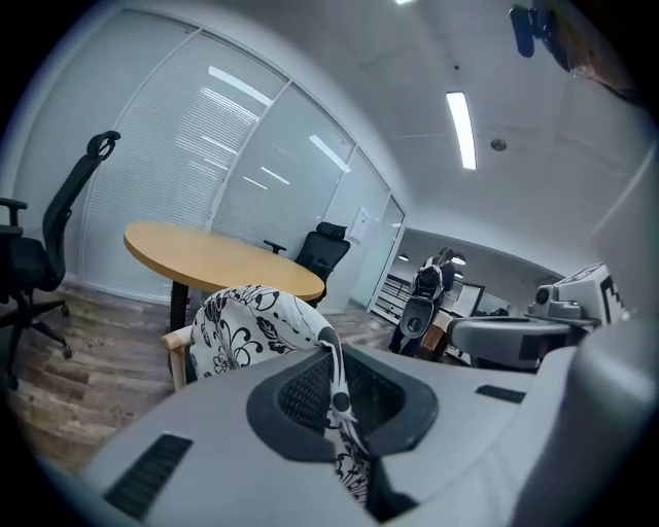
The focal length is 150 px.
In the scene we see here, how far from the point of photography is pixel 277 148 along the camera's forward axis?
1130 millimetres

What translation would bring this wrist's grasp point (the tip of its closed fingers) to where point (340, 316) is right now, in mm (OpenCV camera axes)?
(160, 745, 2246)

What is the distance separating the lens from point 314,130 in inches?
49.54

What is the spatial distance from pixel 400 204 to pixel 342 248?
1.983 meters

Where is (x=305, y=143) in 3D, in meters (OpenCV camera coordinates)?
(-0.233, -1.178, 1.260)

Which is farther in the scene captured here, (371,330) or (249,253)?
(371,330)

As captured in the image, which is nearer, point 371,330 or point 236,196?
point 236,196

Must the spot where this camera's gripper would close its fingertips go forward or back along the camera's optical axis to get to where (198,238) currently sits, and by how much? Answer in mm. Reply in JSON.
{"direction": "forward", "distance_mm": 519}

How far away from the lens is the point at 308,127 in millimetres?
1206

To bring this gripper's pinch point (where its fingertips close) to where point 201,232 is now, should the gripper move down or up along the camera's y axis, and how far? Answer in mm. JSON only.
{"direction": "up", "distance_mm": 272}

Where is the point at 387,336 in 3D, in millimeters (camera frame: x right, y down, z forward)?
(909, 1105, 2227)

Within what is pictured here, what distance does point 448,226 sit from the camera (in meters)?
2.425

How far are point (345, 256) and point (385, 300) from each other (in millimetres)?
1793

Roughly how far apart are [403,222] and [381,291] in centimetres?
157.6

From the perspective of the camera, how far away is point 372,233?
235.2 centimetres

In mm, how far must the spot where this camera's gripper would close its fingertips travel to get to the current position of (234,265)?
518

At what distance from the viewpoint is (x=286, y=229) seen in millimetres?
1447

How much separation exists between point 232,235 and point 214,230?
0.483 ft

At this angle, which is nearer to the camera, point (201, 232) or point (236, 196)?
point (201, 232)

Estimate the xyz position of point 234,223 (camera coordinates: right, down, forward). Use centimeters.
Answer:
(-78.0, -34.3, 113.4)

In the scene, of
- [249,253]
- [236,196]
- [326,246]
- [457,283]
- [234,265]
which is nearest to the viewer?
[234,265]

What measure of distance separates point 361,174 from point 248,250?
1725mm

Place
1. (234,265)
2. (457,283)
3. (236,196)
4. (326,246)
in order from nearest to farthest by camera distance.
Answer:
1. (234,265)
2. (236,196)
3. (326,246)
4. (457,283)

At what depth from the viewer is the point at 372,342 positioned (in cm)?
187.0

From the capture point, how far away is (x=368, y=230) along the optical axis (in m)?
2.264

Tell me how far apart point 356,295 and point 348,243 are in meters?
1.491

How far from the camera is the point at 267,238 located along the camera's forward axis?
4.438ft
